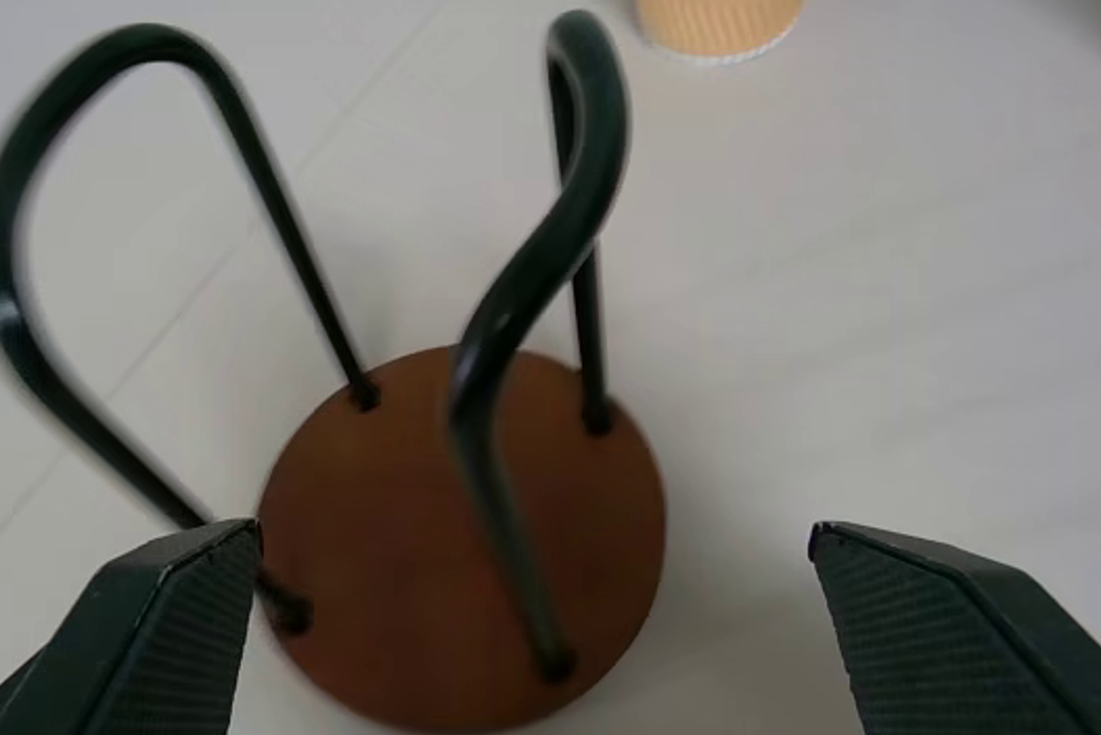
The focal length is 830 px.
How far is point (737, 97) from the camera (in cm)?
27.0
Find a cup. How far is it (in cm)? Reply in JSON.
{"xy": [721, 11], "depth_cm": 25.9}
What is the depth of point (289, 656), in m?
0.21
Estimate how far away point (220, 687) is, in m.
0.09
